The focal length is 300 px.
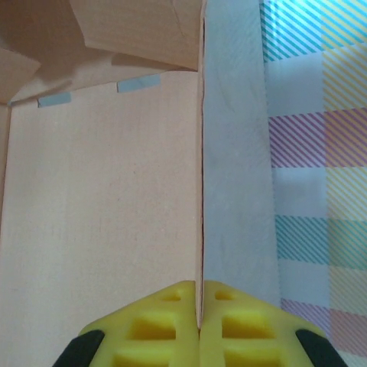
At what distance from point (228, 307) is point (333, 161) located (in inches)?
17.86

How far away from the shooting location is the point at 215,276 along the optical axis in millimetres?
351

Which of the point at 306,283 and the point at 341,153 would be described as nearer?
the point at 341,153

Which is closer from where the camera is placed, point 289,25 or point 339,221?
point 289,25

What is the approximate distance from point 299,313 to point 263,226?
0.763ft

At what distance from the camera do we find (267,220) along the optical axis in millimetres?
487

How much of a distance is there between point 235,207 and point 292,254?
0.225 metres

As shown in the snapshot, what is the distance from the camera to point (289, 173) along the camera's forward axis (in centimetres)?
50.5

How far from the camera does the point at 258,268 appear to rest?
0.458 meters

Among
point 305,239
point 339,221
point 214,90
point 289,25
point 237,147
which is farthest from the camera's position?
point 305,239

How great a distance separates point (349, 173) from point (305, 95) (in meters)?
0.138

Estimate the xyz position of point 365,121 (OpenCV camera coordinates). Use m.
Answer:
(0.263, -0.089, 0.424)

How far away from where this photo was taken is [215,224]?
347 millimetres

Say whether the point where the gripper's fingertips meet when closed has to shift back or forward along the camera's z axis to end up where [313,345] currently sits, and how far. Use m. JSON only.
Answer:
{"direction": "back", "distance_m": 0.035}

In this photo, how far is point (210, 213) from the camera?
33.7cm

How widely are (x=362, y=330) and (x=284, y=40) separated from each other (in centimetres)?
50.4

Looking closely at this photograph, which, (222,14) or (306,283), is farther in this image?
(306,283)

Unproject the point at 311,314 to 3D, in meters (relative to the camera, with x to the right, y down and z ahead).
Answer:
(0.242, 0.248, 0.555)

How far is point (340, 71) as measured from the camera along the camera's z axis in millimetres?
425

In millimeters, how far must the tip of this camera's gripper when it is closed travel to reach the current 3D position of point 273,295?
479

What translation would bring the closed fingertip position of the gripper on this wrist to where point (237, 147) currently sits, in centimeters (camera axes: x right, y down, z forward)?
(6.5, -8.2, 29.5)

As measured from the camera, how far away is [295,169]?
498 mm

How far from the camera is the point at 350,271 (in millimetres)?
492

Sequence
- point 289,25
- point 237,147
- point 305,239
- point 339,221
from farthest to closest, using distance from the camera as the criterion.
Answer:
point 305,239, point 339,221, point 289,25, point 237,147

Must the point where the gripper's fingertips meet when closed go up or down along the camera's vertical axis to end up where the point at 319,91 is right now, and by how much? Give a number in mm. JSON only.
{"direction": "up", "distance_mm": 175}

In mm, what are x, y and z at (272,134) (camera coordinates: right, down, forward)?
(151, -83, 503)

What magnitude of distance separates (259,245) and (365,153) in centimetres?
20.7
